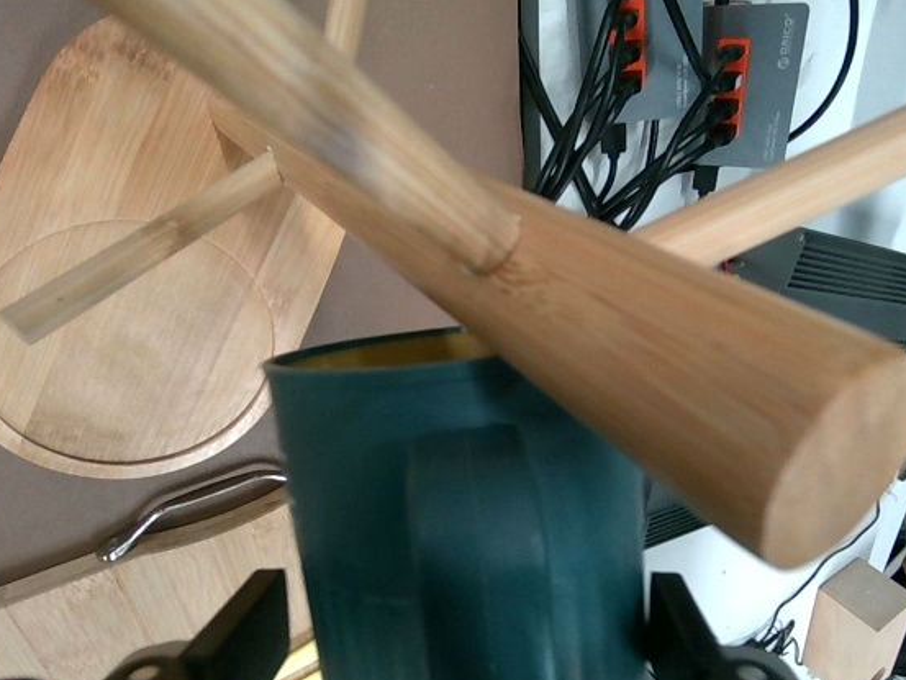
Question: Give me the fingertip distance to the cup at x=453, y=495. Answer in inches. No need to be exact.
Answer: 3 inches

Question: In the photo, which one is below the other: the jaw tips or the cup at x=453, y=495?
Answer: the jaw tips

